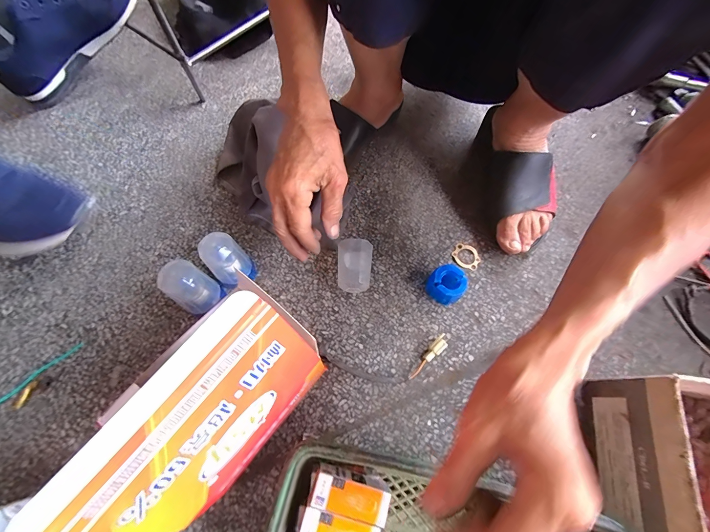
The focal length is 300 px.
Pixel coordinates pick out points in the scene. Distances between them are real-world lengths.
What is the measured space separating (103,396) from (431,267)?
414 millimetres

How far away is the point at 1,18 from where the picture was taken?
1.377ft

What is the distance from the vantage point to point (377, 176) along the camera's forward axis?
47.1cm

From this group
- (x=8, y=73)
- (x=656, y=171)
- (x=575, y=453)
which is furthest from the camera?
(x=8, y=73)

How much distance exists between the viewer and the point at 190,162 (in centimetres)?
47.4

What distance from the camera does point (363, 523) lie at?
0.25 metres

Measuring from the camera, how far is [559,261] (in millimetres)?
424

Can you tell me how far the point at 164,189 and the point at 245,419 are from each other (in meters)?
0.39

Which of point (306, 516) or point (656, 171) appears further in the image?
point (306, 516)

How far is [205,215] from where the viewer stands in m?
0.43

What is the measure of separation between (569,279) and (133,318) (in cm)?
46.4

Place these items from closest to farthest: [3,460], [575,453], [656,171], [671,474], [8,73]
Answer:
[575,453]
[656,171]
[671,474]
[3,460]
[8,73]

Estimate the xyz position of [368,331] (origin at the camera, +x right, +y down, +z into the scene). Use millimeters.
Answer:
(17, 80, 371)

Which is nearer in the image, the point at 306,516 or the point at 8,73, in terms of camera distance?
the point at 306,516

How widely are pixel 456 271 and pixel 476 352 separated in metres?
0.10

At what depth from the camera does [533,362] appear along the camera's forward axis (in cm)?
18.9

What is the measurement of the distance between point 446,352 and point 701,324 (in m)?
0.35

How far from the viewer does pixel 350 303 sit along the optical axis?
15.13 inches

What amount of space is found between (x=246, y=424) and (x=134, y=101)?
1.990 feet

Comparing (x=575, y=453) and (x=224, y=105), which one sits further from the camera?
(x=224, y=105)

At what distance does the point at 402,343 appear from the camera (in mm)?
367

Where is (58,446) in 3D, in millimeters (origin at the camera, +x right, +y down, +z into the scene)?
(-310, 190, 316)

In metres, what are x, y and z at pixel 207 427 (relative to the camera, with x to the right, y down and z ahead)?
(-0.085, 0.093, 0.174)
